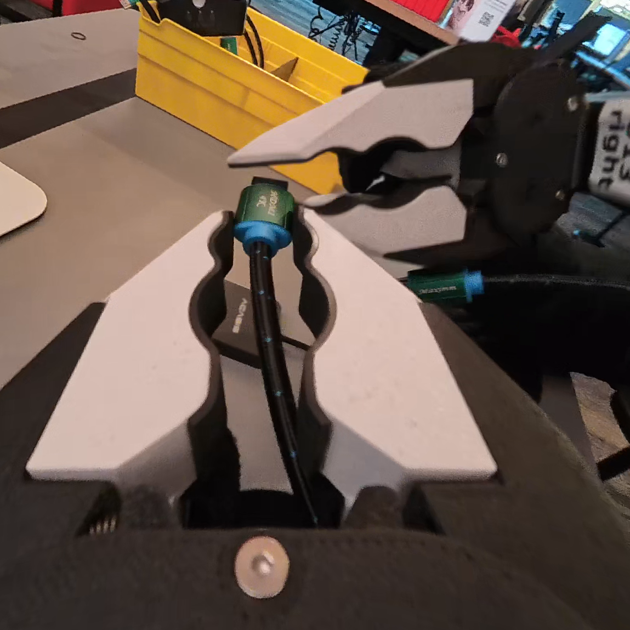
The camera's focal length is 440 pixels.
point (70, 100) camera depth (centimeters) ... 42.1
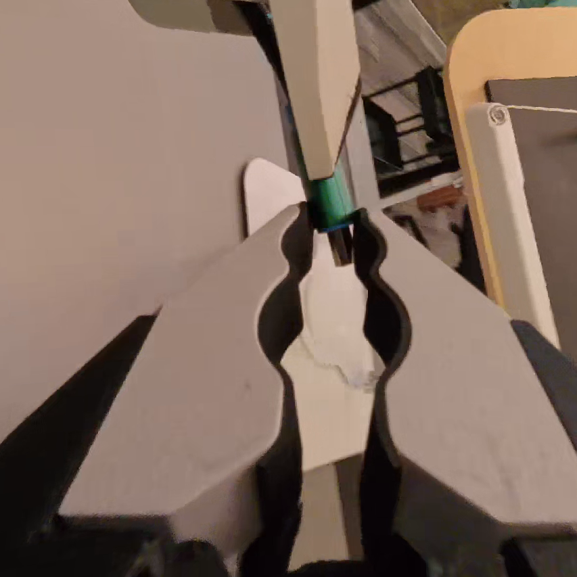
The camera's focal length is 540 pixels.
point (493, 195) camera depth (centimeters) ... 31.1
